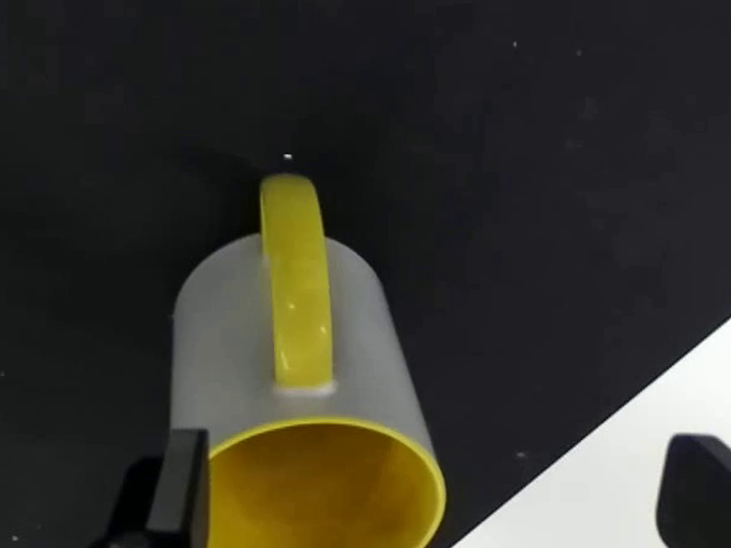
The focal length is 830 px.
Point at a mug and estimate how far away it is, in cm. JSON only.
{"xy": [292, 382], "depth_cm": 22.2}
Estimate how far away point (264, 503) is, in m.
0.293
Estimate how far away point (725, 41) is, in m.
0.257
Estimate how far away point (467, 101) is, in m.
0.264
